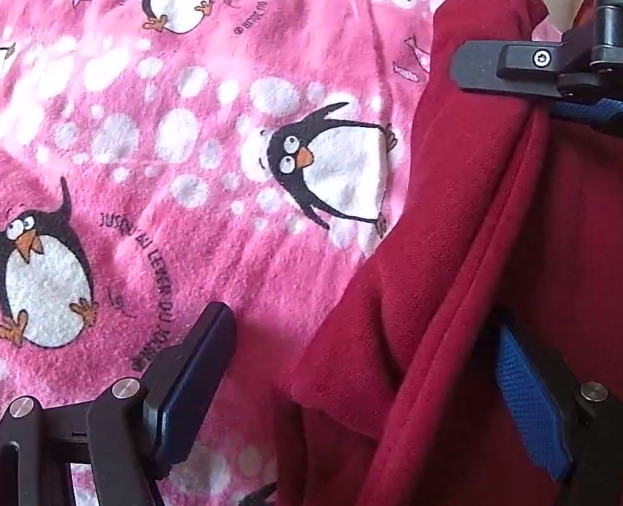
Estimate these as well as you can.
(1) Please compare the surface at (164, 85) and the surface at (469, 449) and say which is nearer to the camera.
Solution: surface at (469, 449)
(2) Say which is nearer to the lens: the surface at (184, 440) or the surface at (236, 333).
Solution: surface at (184, 440)
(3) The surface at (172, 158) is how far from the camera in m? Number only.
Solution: 0.137
